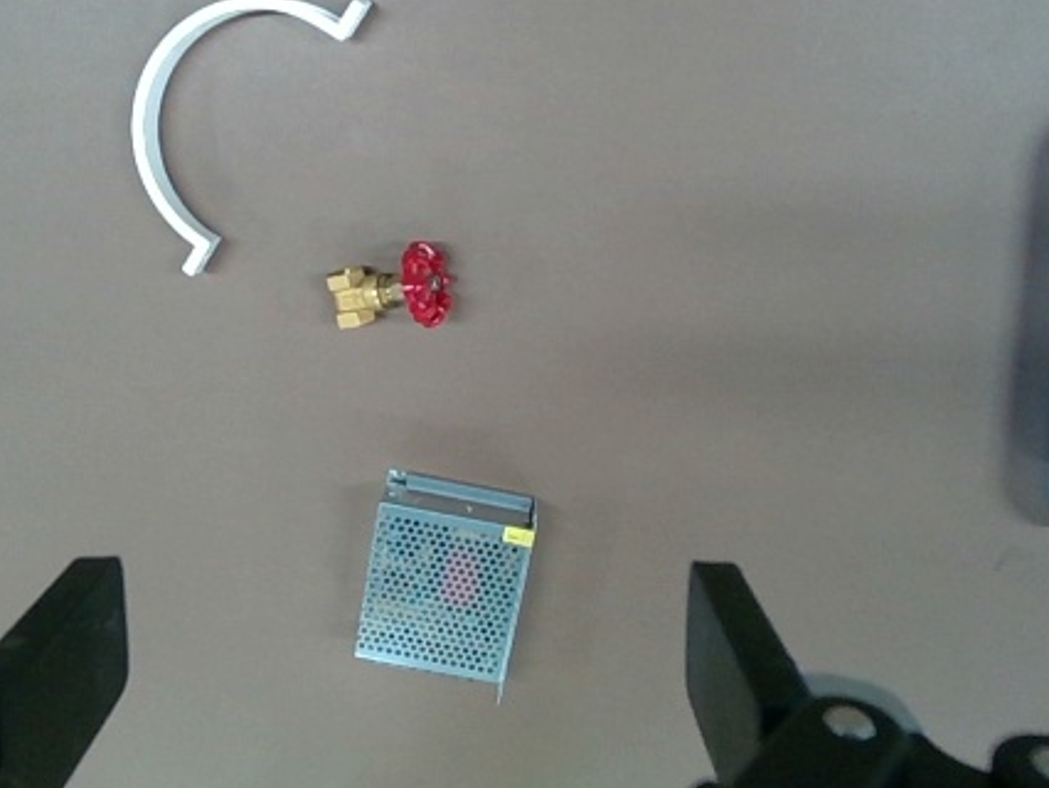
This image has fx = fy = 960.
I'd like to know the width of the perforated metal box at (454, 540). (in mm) 99 mm
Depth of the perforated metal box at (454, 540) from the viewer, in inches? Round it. That's 24 in.
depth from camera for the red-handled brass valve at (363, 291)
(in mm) Approximately 586 mm.
